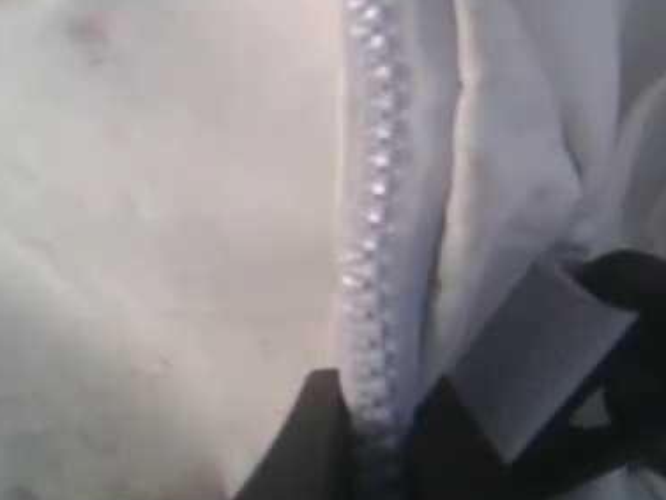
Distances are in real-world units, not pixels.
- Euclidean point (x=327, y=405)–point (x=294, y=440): 9 millimetres
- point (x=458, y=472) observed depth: 89 millimetres
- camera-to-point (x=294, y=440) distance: 98 millimetres
